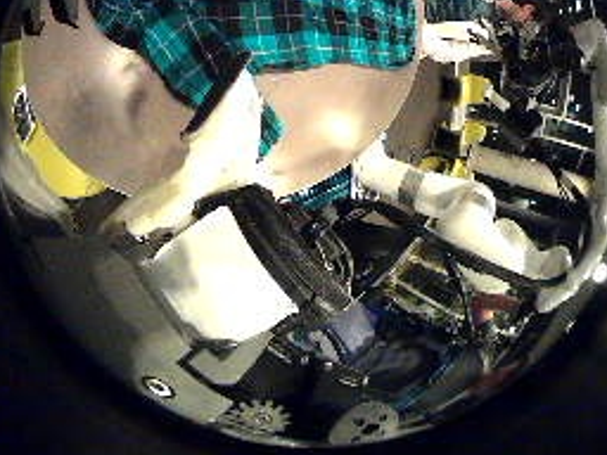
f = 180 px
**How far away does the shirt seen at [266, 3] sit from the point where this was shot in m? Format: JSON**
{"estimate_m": 0.083}

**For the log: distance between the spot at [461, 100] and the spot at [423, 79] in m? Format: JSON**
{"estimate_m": 0.835}

